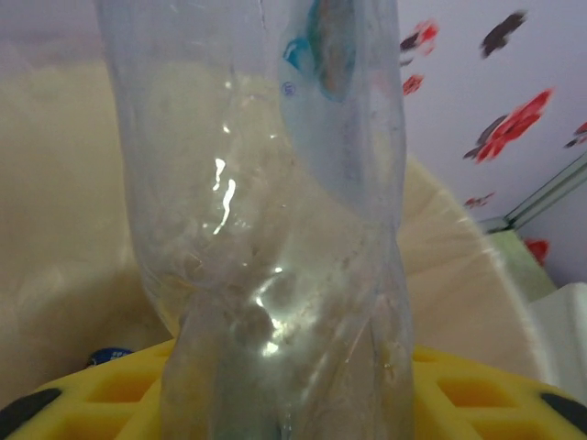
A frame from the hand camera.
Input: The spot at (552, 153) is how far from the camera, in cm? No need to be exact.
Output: 57
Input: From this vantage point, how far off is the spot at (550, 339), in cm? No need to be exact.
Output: 50
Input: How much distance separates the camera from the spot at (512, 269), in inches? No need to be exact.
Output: 25
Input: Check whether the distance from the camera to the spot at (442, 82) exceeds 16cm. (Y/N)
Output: Y
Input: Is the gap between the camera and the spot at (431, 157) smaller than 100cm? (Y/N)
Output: Y
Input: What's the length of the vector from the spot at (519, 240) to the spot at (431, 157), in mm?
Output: 383
